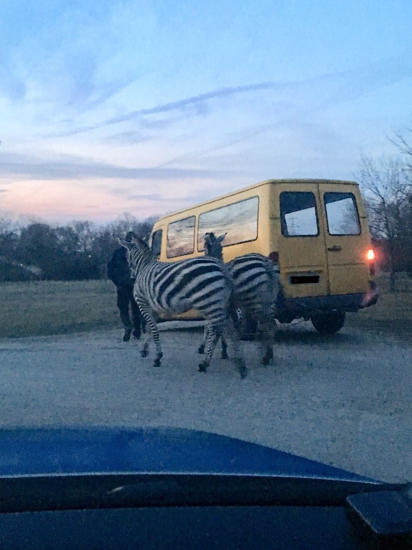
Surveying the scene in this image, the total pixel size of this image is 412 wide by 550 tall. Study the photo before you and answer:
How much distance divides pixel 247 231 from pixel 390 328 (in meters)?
4.29

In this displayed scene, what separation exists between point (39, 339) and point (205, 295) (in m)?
5.63

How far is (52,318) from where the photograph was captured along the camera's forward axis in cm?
1723

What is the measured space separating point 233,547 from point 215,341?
6.67 meters

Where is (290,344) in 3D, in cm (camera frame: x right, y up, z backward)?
(153, -126, -1053)

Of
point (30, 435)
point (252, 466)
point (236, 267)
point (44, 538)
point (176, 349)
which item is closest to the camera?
point (44, 538)

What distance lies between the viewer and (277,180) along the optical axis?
32.0 feet

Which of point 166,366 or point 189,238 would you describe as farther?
point 189,238

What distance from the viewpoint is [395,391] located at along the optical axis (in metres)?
6.59

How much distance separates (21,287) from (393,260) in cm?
2757

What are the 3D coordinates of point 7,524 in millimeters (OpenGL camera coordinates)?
(-532, -669, -1554)

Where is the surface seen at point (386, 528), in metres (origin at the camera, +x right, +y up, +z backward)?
(0.48, -0.67, -1.53)

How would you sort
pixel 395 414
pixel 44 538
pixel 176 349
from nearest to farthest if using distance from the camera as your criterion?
pixel 44 538 < pixel 395 414 < pixel 176 349

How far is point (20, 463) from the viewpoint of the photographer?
86.8 inches

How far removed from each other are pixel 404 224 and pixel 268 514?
23.4 m

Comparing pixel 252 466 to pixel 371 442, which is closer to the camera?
pixel 252 466

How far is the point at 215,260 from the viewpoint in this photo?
8172mm

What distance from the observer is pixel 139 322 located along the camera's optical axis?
12047mm

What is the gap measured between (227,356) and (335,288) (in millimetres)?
2220

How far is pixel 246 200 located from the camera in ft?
34.0

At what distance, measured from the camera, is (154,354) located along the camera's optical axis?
31.7 feet

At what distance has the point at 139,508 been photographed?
167 cm

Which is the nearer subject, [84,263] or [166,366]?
[166,366]
